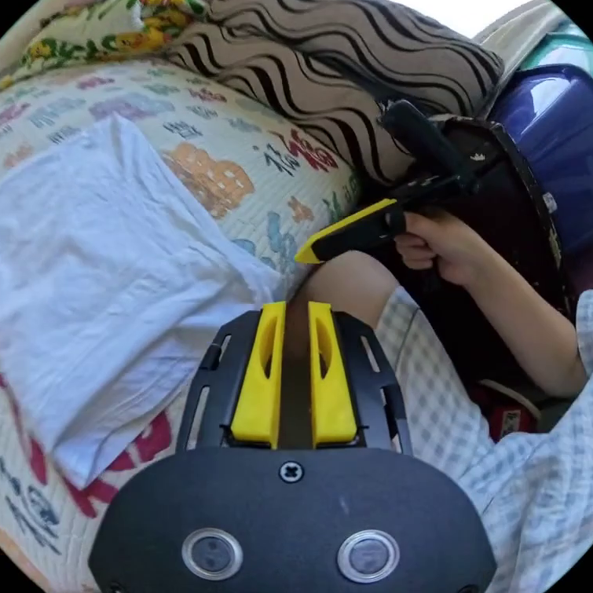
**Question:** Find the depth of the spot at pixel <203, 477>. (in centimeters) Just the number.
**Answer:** 4.2

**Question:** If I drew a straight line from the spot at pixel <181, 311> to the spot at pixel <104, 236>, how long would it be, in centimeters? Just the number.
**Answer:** 10.4

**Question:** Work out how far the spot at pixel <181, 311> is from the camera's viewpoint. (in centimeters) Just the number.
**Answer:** 17.6

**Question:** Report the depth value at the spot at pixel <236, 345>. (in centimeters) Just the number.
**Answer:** 9.0

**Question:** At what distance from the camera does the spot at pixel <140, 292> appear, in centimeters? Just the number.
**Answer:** 16.3

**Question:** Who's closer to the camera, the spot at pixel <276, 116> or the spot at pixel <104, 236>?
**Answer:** spot at pixel <104, 236>

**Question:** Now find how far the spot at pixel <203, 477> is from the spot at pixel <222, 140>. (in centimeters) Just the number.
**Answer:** 43.6

